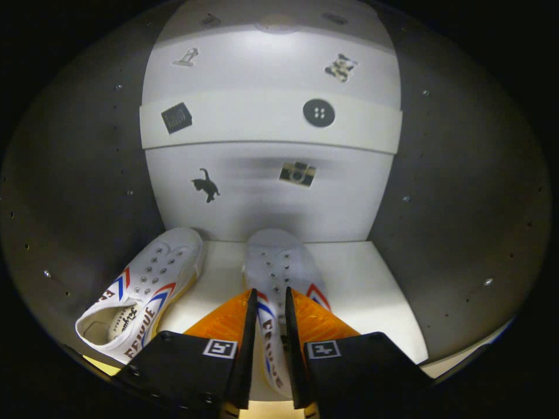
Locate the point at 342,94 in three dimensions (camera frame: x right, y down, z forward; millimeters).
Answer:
(74, -155, 175)

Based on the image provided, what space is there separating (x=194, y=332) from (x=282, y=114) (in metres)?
0.23

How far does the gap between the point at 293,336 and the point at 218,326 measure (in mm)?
43

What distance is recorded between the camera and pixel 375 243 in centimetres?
26.9

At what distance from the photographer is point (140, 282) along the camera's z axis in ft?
0.47

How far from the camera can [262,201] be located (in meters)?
0.25

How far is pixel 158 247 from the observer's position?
20.3 centimetres

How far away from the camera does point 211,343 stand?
0.201ft

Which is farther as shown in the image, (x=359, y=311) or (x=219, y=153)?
(x=219, y=153)

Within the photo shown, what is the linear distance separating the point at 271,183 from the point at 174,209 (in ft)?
0.50

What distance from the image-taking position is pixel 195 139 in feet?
0.66

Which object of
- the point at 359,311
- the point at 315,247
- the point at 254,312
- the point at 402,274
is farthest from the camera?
the point at 315,247

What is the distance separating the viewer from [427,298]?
135mm

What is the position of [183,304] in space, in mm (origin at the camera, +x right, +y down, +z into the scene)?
(-105, 118, 164)

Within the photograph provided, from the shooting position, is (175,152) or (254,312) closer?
(254,312)

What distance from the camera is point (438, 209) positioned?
5.61 inches

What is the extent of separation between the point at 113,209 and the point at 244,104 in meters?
0.20
